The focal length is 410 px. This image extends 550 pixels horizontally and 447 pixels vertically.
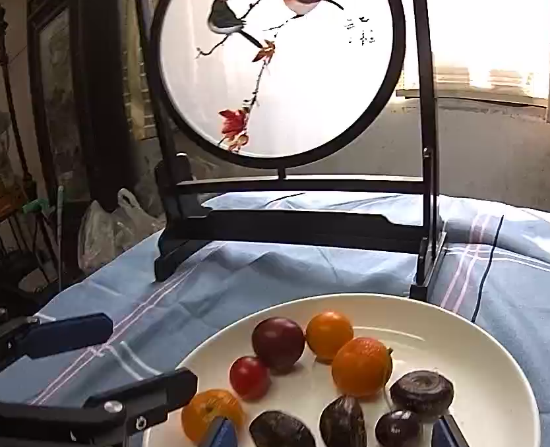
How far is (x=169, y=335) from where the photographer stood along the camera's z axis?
0.389 m

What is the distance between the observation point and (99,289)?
517mm

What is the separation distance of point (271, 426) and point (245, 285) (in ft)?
0.834

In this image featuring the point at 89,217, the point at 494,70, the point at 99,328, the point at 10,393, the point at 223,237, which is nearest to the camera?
the point at 99,328

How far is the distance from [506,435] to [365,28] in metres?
0.377

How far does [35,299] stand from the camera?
6.647 ft

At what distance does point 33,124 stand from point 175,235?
171.7 cm

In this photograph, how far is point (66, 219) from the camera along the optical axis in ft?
5.589

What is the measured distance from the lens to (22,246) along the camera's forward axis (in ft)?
9.073

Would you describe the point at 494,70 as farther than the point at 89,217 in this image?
No

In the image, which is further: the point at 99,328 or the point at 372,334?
the point at 372,334

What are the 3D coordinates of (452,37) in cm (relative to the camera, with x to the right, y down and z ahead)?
(43.0, -51.6, 91.8)

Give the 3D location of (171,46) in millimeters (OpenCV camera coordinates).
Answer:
(-131, -223, 459)

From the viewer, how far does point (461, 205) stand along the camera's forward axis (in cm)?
55.4

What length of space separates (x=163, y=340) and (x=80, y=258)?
1014 mm

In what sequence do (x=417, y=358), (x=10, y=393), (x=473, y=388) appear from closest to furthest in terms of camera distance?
(x=473, y=388)
(x=417, y=358)
(x=10, y=393)

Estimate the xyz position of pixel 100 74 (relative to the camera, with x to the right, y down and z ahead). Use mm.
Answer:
(-692, -617, 1435)

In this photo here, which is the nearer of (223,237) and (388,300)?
(388,300)

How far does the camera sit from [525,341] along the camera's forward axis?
0.287m

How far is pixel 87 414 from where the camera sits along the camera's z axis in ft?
0.385

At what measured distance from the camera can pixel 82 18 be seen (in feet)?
4.318

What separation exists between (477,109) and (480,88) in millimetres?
59

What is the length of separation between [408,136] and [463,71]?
9.47 inches
